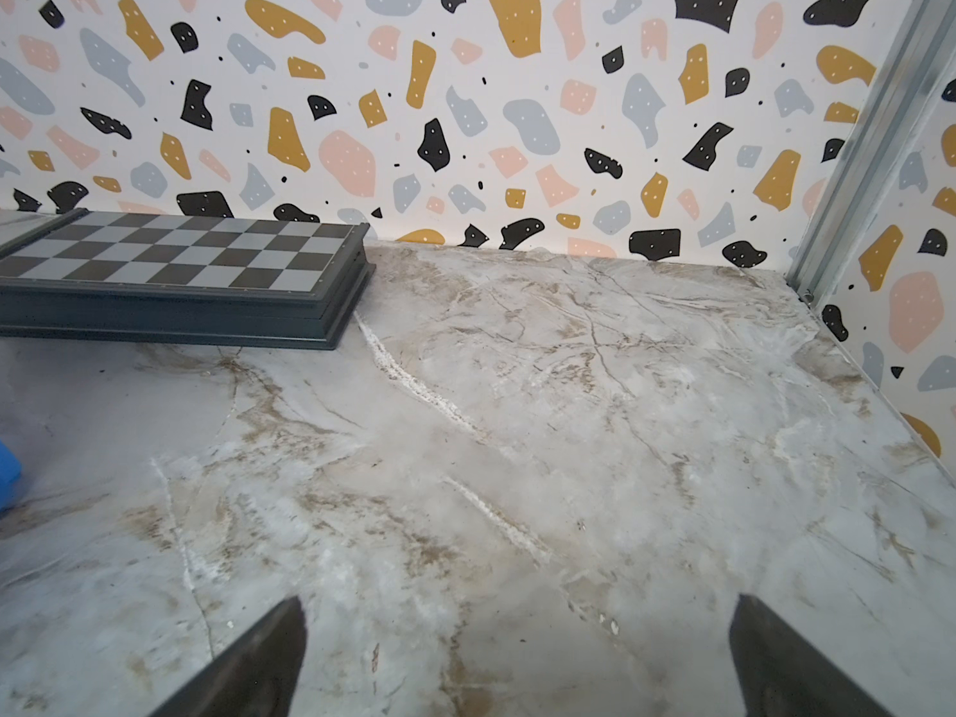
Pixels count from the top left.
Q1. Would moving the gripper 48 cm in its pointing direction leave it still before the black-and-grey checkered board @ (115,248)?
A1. No

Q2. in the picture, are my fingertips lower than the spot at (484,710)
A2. No

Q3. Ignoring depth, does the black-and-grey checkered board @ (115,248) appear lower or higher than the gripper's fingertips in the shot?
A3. Higher

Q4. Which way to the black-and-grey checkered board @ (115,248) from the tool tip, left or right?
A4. Left

